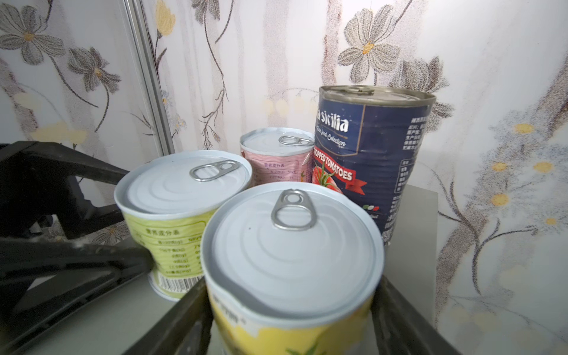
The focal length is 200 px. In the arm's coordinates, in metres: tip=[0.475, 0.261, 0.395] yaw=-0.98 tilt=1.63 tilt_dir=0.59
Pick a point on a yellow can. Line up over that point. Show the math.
Yellow can: pixel (292, 254)
Spot straight below the gripper: (289, 284)
Offset right in the image ≈ 0.001 m
Offset up in the image ≈ -0.007 m (measured parallel to the ground, though from here the point appears above the landing spot)
Image right, in the arm's axes = (cos(yaw), sin(yaw)) = (cos(-0.98), sin(-0.98)) = (0.557, -0.830)
Image up, in the arm's axes = (-sin(yaw), cos(yaw)) = (0.830, 0.557)
Move = offset right × image right + offset up × image up = 0.001 × (0.557, -0.830) + (-0.007) × (0.830, 0.557) = (-0.005, -0.005) m
Goal = tip + move = (0.475, 0.261) + (-0.005, -0.005) = (0.470, 0.256) m
Distance to move = √((-0.005)² + (-0.005)²) = 0.007 m
Lined up before moving (within 0.02 m)? 0.007 < 0.02, so yes
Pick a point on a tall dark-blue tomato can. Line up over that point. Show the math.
Tall dark-blue tomato can: pixel (369, 147)
Spot straight below the gripper: (289, 284)
Offset right in the image ≈ 0.047 m
Offset up in the image ≈ 0.048 m
Image right, in the arm's axes = (cos(yaw), sin(yaw)) = (cos(-0.98), sin(-0.98)) = (0.557, -0.830)
Image up, in the arm's axes = (-sin(yaw), cos(yaw)) = (0.830, 0.557)
Move = offset right × image right + offset up × image up = 0.047 × (0.557, -0.830) + 0.048 × (0.830, 0.557) = (0.066, -0.012) m
Goal = tip + move = (0.475, 0.261) + (0.066, -0.012) = (0.541, 0.249) m
Distance to move = √(0.066² + (-0.012)²) = 0.067 m
Lined up before moving (within 0.02 m)? 0.067 ≥ 0.02, so no
